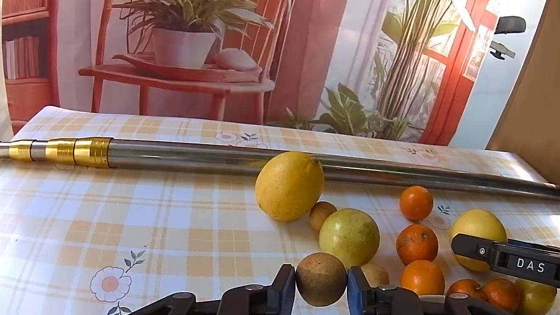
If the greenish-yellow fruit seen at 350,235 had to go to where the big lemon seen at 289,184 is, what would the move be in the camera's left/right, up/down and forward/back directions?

left: 4.6 centimetres, then up: 3.8 centimetres, then forward: 1.6 centimetres

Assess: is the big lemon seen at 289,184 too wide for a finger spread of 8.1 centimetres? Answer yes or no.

no

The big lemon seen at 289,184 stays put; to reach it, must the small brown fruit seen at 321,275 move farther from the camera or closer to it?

farther

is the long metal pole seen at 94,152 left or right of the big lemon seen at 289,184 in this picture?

left

